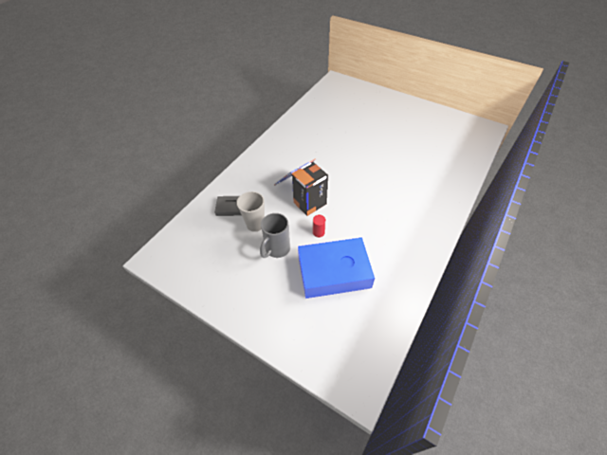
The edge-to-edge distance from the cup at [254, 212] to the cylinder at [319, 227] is 5 in.
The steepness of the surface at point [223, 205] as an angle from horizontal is 2°.
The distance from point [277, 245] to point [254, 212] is 4 in.
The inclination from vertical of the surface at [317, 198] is 0°.
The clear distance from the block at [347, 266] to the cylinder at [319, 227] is 2 in.
